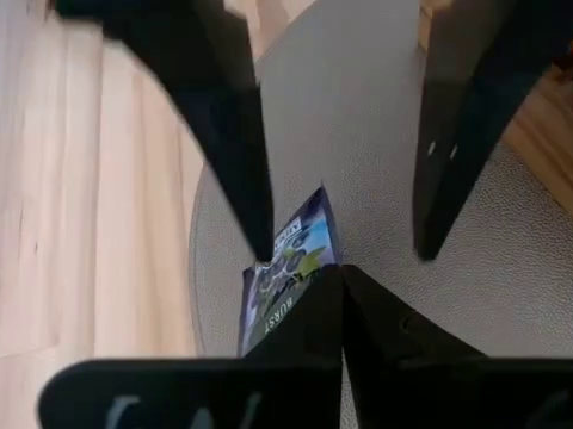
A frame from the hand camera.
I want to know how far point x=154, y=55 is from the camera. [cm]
8.4 centimetres
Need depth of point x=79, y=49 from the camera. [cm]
28.4 centimetres
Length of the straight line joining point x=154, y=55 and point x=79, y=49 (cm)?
24.8 centimetres
